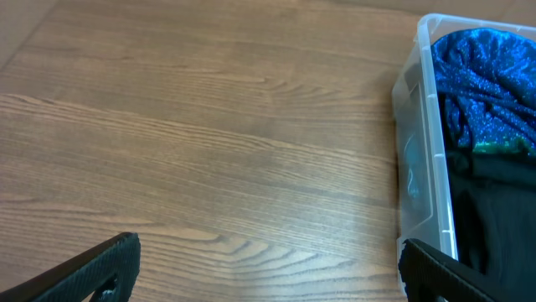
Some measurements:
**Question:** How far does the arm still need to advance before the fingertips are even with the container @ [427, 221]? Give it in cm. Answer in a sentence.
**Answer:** Measured along the approach axis, the fingertips are short of the container @ [427, 221] by 15.8 cm.

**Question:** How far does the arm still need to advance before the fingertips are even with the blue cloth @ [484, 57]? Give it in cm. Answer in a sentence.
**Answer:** Measured along the approach axis, the fingertips are short of the blue cloth @ [484, 57] by 27.2 cm.

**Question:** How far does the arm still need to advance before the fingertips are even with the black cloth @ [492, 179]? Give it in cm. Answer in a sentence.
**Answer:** Measured along the approach axis, the fingertips are short of the black cloth @ [492, 179] by 19.3 cm.

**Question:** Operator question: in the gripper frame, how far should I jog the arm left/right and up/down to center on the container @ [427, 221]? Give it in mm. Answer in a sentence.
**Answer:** In the gripper's frame, pointing the fingers straight at the container @ [427, 221] calls for a shift of 172 mm to the right and 124 mm down.

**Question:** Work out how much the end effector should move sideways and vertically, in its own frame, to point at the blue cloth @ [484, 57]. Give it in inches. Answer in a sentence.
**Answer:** The in-plane displacement from the gripper axis to the blue cloth @ [484, 57] amounts to 10.3 in to the right and 1.2 in up.

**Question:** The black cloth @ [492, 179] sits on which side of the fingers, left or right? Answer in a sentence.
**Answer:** The side of the gripper that the black cloth @ [492, 179] is on is the right.

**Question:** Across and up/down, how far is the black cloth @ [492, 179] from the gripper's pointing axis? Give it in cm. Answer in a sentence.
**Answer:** The in-plane displacement from the gripper axis to the black cloth @ [492, 179] amounts to 25.7 cm to the right and 9.3 cm down.

